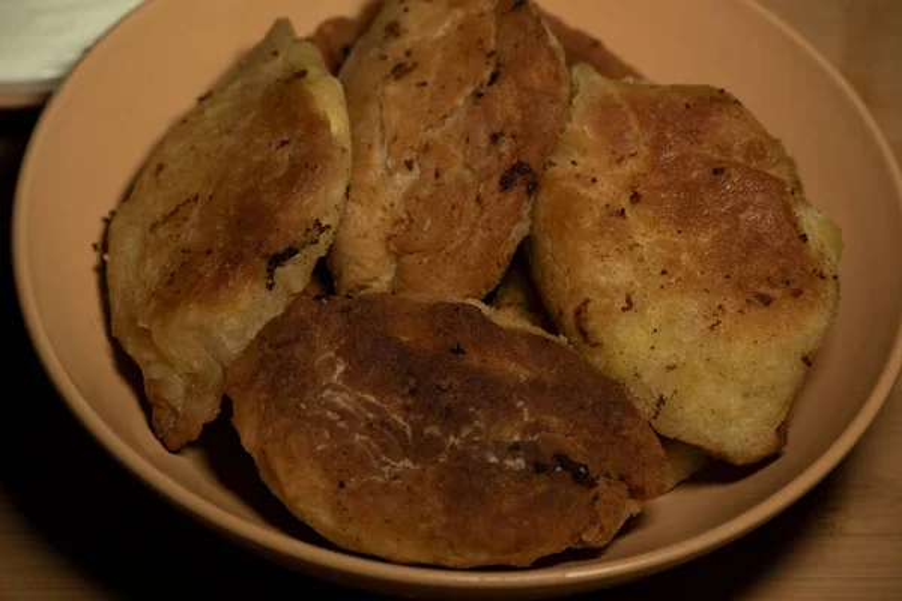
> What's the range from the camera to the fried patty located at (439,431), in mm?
368 millimeters
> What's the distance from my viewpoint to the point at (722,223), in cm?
40.7 centimeters
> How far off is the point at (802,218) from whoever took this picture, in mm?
416 millimeters
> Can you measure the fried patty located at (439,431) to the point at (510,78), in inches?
4.4 inches
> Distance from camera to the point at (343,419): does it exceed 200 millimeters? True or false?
true
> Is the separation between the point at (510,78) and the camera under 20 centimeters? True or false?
false
